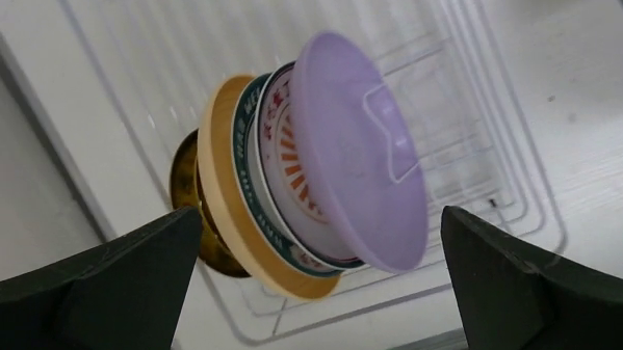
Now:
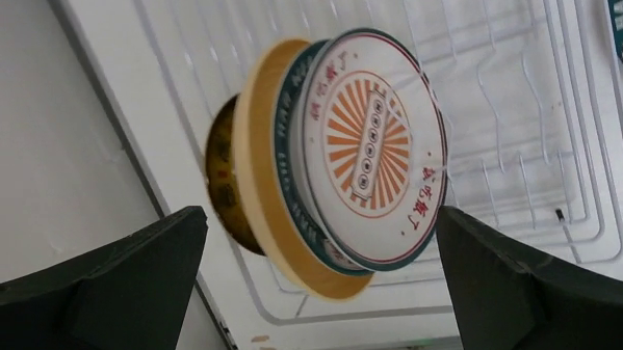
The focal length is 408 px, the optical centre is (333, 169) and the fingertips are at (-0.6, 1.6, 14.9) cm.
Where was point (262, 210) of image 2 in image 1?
[232, 224]
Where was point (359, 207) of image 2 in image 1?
[317, 214]
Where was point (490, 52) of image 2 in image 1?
[411, 71]
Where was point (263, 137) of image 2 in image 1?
[225, 160]
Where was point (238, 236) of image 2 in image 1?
[210, 262]
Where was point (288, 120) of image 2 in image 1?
[245, 143]
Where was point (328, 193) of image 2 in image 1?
[288, 203]
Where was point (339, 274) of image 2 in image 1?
[311, 277]
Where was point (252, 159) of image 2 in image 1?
[217, 179]
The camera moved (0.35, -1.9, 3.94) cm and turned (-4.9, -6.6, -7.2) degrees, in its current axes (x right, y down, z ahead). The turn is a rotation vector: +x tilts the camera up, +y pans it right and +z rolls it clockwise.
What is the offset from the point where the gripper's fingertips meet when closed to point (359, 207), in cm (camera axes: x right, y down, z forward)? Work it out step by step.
In image 1: (317, 214)
Lens distortion: small
Without the rotation = (317, 214) rotated by (4.9, 6.6, 7.2) degrees = (361, 180)
Disparity in y = 180 - 207 = -27 px
Pixels from centre = 180 - 169 = 11 px
Depth = (focal length · move down - pixels from centre · move ahead) / disparity = (408 · (-1.9) - 11 · 3.94) / (-27) = (-775.2 - 43.34) / (-27) = -818.54 / (-27) = 30.3 cm
Right of the camera = (x - centre x) · depth / focal length = (359 - 333) · 30.3 / 408 = 1.9 cm
Down from the camera = (y - centre y) · depth / focal length = (207 - 169) · 30.3 / 408 = 2.8 cm
Offset = (right, down, depth) - fingertips = (1.9, 2.8, 30.3) - (-0.6, 1.6, 14.9) = (2.5, 1.2, 15.4) cm
If I closed now, would that point be between the fingertips? no
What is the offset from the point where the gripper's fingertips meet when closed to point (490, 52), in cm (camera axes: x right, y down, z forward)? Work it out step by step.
In image 1: (411, 71)
Lens distortion: small
Without the rotation = (411, 71) rotated by (4.9, 6.6, 7.2) degrees = (478, 44)
Disparity in x = 478 - 490 = -12 px
Pixels from centre = 478 - 333 = 145 px
Depth = (focal length · move right - pixels from centre · move ahead) / disparity = (408 · 0.35 - 145 · 3.94) / (-12) = (142.8 - 571.3) / (-12) = -428.5 / (-12) = 35.7 cm
Right of the camera ≈ 13.8 cm
Down from the camera ≈ -10.4 cm
Offset = (right, down, depth) - fingertips = (13.8, -10.4, 35.7) - (-0.6, 1.6, 14.9) = (14.4, -12.0, 20.8) cm
If I closed now, would that point be between the fingertips? no
